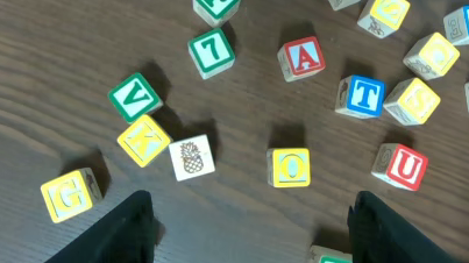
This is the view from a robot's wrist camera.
[INFO] width across the yellow-faced cube located at column 144, row 141: 1.2 inches
[INFO] width of the pineapple-picture cube located at column 191, row 154 in scene: 1.2 inches
[INFO] the yellow cube located at column 431, row 57 est. width: 1.5 inches
